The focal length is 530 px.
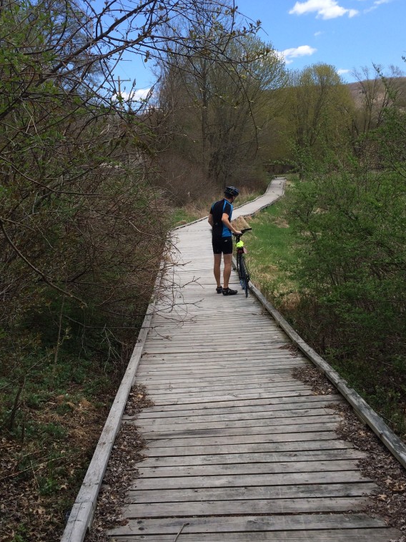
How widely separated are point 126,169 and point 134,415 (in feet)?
8.68

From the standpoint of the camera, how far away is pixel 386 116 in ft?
21.1

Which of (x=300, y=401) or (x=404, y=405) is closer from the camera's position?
(x=300, y=401)

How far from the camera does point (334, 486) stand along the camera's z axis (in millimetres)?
3809

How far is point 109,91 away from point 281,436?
10.3 feet

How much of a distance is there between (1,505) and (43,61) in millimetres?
3349

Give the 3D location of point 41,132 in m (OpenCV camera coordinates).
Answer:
(-0.95, -0.82, 3.12)

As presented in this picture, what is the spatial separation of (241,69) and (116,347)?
6029 mm

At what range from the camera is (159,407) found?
5373mm

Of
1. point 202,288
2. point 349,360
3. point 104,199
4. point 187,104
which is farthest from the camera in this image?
point 202,288

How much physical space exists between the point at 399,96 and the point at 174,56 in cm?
537

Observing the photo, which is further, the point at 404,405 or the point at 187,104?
the point at 404,405

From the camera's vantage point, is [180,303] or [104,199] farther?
[180,303]

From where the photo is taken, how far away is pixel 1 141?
3.65 metres

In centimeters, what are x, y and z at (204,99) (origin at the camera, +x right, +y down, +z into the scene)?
(1, -125, 382)

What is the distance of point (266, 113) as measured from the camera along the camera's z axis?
40.5 m

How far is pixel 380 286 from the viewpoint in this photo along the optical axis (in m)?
6.35

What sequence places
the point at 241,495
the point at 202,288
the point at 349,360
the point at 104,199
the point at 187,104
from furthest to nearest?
1. the point at 202,288
2. the point at 349,360
3. the point at 104,199
4. the point at 187,104
5. the point at 241,495

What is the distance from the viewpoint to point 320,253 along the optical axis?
815 centimetres

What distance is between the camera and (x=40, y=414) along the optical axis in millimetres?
5686

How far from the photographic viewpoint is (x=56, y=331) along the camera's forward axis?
26.1ft

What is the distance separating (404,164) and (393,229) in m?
0.85

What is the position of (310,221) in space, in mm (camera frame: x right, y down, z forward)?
(1762, -816, 8708)
